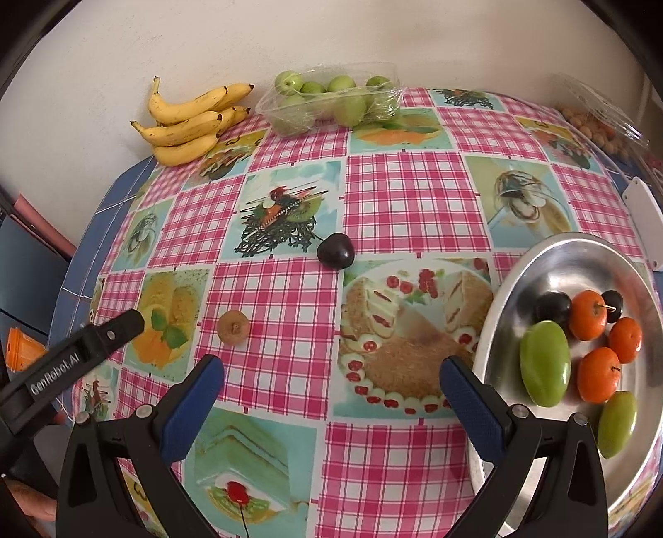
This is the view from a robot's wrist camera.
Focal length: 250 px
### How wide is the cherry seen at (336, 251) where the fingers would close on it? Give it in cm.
2.7 centimeters.

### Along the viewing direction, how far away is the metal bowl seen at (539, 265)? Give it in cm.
12.9 centimeters.

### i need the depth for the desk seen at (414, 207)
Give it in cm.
20.0 centimeters.

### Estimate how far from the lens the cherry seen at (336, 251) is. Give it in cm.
17.9 centimeters.

